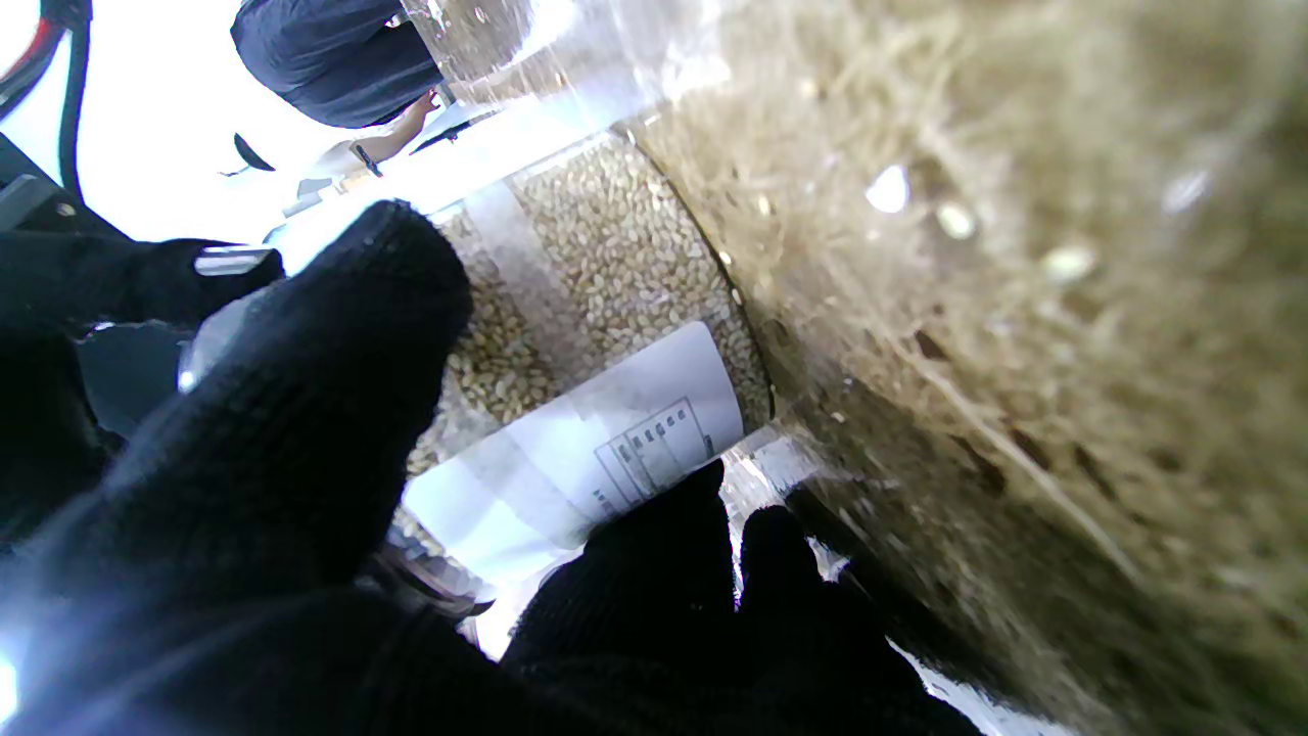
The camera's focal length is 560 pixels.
**Let me know the length of the paper label.
(A) 6 cm
(B) 3 cm**
(A) 6 cm

**How far does the paper label lie from the point of view of this shot?
(A) 10 cm
(B) 22 cm
(C) 7 cm
(D) 15 cm**
(A) 10 cm

